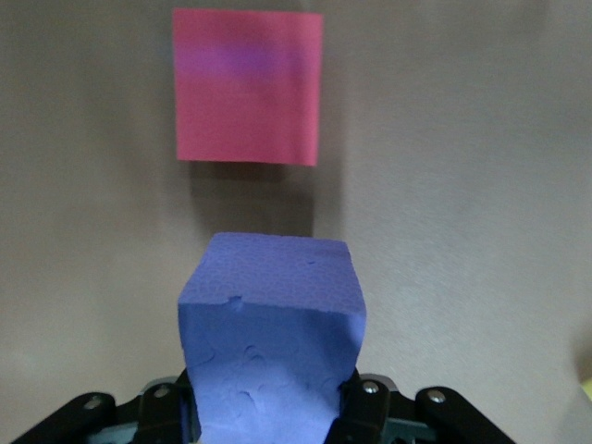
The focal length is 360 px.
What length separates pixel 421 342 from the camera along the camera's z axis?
22.5 cm

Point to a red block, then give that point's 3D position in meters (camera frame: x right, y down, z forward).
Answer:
[248,86], at (-0.020, -0.054, 0.142)

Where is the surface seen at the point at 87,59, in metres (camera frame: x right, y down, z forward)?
(-0.122, -0.095, 0.205)

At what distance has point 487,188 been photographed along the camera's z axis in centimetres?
20.2

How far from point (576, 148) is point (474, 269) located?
0.281 feet

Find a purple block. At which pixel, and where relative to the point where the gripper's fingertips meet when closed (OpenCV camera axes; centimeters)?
(273, 305), offset (0.3, -3.5, -5.5)

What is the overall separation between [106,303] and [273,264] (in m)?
0.16

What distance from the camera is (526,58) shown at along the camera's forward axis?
0.19 m

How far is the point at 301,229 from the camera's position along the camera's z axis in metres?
0.21

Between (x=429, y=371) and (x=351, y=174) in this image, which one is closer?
(x=351, y=174)

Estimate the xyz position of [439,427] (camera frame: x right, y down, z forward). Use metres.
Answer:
(0.039, 0.056, 0.097)

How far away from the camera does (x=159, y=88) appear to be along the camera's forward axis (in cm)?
20.5

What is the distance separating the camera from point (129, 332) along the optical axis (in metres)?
0.24

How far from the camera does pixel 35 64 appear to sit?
20.8 cm

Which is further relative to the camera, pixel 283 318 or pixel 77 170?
pixel 77 170

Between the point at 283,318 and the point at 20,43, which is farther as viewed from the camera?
the point at 20,43

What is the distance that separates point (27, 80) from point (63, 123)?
31 millimetres

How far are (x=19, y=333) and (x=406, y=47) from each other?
305 mm

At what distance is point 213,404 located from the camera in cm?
12.0
